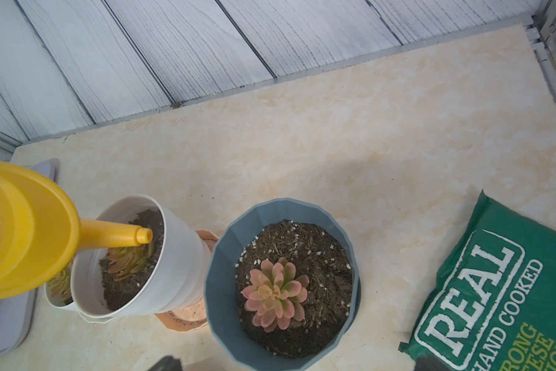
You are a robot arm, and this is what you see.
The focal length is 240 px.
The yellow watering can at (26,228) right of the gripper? Nope.
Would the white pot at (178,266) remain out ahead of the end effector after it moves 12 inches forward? Nope.
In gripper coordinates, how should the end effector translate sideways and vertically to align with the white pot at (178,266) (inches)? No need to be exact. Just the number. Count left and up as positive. [+5, -3]
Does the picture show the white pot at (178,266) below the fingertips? Nope.
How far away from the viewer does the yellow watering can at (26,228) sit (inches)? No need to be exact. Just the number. 7
